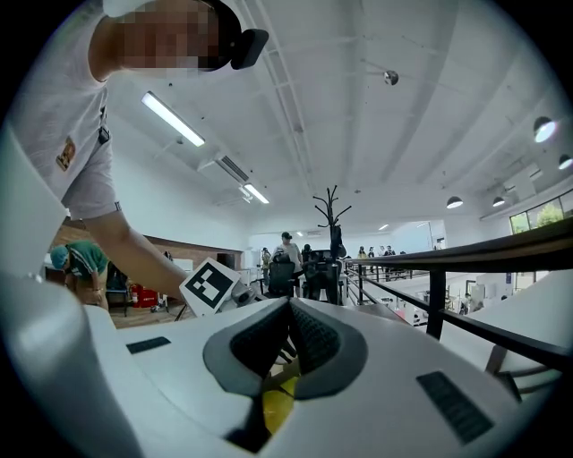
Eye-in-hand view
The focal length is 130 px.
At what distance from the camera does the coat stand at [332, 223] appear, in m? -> 1.48 meters.
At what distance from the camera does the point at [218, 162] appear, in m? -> 2.57 meters.
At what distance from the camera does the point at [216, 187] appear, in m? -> 3.98 meters.
